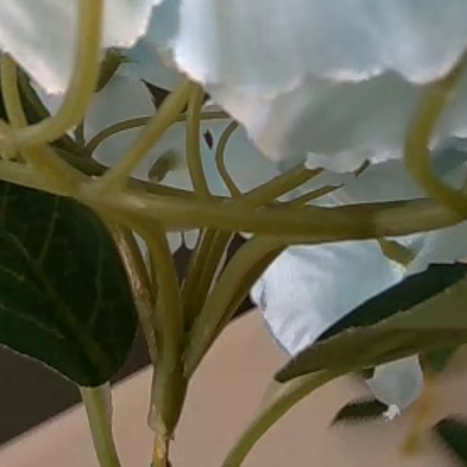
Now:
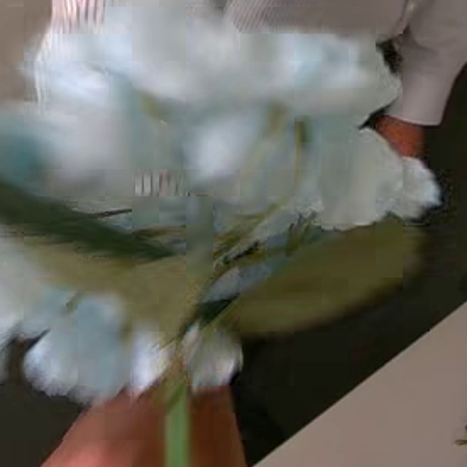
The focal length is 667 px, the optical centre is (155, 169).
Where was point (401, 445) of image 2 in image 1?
out of view
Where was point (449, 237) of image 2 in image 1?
out of view
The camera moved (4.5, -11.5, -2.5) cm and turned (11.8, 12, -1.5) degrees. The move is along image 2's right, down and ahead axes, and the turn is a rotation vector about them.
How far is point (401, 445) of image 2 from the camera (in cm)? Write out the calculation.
Match in image 1: out of view, so can't triangulate
Estimated depth ~ 55.5 cm
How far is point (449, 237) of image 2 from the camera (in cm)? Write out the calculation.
Match in image 1: out of view, so can't triangulate
Estimated depth ~ 207.1 cm
